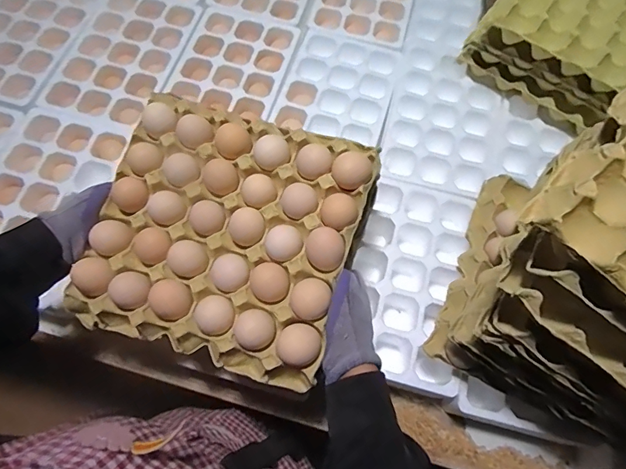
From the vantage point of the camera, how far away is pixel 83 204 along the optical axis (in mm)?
460

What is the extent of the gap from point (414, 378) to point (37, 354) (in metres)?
0.542

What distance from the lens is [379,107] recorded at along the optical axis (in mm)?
719

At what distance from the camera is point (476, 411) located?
53.8 cm

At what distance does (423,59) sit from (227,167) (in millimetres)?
484

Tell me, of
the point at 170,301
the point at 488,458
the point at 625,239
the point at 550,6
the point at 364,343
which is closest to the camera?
the point at 625,239

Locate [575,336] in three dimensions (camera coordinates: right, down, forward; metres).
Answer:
(0.216, 0.084, 0.345)

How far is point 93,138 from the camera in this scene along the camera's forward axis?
26.79 inches

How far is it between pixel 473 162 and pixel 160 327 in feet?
1.776

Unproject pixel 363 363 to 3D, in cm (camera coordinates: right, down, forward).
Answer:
(4.6, 11.7, 37.8)

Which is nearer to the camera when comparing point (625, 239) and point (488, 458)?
point (625, 239)

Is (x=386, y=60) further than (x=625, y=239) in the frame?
Yes

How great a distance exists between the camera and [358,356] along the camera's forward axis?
379 millimetres

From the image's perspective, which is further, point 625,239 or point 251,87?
point 251,87

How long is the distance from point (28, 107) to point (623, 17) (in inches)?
38.23

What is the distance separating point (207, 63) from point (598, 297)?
688mm

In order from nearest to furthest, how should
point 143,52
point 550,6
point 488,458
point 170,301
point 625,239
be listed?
1. point 625,239
2. point 170,301
3. point 488,458
4. point 550,6
5. point 143,52

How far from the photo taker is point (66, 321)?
0.632 m

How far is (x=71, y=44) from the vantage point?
75.2 centimetres

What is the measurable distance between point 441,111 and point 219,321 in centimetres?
52.9

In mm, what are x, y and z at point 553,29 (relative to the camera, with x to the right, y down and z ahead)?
(362, -310, 632)

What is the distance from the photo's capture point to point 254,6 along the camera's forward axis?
80.3 cm

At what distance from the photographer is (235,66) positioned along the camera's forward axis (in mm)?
745
